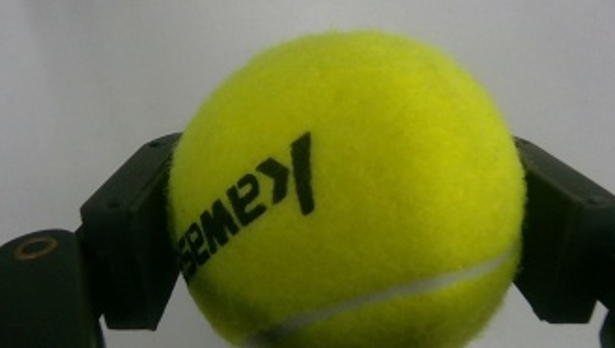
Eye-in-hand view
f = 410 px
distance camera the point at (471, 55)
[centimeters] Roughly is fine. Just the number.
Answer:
21
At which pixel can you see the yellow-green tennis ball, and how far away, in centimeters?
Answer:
(343, 208), 6 centimetres
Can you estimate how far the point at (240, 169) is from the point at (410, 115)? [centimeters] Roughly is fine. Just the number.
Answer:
3
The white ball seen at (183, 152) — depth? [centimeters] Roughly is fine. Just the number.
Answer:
not in the image
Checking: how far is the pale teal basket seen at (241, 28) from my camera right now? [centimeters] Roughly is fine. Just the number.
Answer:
can't see any pale teal basket
